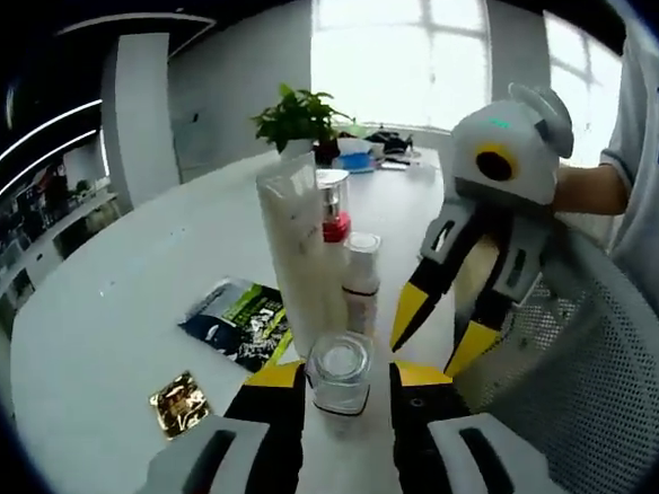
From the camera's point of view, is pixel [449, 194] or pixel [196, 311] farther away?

pixel [196, 311]

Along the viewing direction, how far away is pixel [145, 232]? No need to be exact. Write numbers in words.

five hundred thirty-two millimetres

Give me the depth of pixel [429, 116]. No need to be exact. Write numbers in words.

one thousand eight hundred sixty-four millimetres

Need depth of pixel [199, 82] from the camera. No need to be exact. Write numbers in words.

two thousand one hundred sixty-one millimetres

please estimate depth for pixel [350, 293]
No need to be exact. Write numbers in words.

one hundred eighty-seven millimetres

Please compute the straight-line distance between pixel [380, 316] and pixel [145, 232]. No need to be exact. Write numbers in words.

six hundred fifty-eight millimetres

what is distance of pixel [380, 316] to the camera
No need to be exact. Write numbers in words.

two hundred sixty-six millimetres

